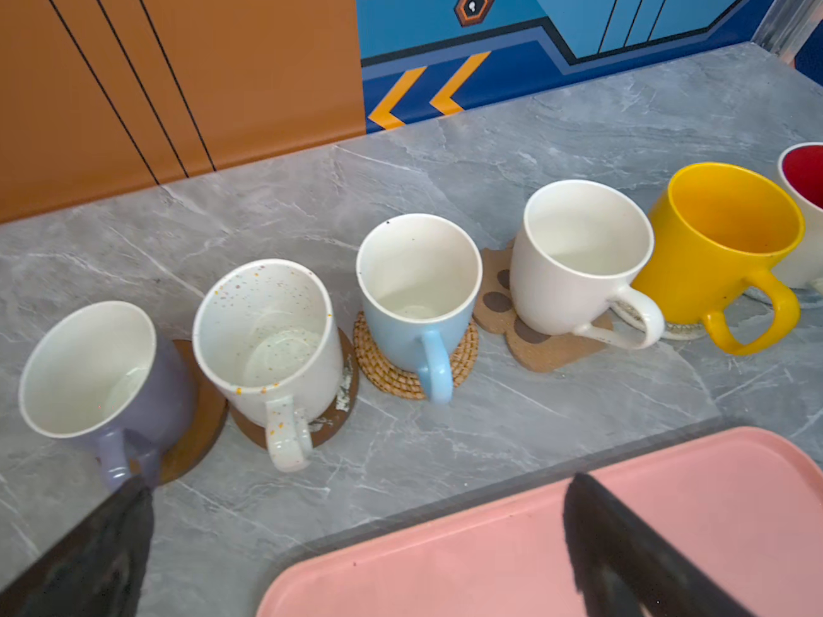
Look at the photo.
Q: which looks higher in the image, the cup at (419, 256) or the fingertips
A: The cup at (419, 256) is higher in the image.
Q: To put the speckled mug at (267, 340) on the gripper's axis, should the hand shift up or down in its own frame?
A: You'd move down.
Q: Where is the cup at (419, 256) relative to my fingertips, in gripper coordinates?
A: In the gripper's frame, the offset from the fingertips to the cup at (419, 256) is 4.8 cm right, 5.5 cm down and 22.5 cm forward.
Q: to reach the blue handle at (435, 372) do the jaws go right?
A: Yes.
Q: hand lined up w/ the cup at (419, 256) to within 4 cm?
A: No.
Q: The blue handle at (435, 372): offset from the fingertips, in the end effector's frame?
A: Go 4.7 cm right, 8.0 cm down and 13.4 cm forward.
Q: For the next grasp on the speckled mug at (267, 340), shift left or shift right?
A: Left, I think.
